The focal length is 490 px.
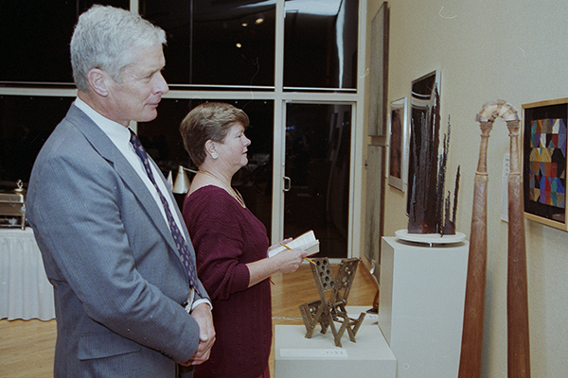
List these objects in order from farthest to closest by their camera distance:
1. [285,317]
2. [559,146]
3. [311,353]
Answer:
[285,317], [311,353], [559,146]

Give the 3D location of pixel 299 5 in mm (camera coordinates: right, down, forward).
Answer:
(205, -2420, 6387)

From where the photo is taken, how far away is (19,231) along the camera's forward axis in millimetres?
4070

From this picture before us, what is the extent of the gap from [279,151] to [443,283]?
15.4 feet

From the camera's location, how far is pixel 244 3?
639cm

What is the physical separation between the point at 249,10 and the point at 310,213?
280cm

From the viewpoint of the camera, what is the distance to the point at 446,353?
1943mm

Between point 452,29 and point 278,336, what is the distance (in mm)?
2067

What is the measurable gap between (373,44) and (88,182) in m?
5.14

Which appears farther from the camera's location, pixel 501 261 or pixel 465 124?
pixel 465 124

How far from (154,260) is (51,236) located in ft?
0.79

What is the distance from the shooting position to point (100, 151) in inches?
44.1

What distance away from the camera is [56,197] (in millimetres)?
1038

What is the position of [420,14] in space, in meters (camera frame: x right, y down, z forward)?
(1.05, -1.34, 3.73)

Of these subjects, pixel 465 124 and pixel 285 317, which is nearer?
pixel 465 124

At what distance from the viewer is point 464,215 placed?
2564mm

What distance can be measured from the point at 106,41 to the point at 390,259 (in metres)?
1.35

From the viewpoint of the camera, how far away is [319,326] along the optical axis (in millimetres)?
2211

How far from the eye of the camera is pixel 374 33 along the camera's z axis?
222 inches

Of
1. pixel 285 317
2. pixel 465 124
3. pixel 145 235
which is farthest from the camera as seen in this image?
pixel 285 317

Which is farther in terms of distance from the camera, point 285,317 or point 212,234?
point 285,317

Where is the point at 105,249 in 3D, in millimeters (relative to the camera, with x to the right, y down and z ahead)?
(-386, 132, 1050)

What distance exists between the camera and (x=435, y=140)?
2.17m
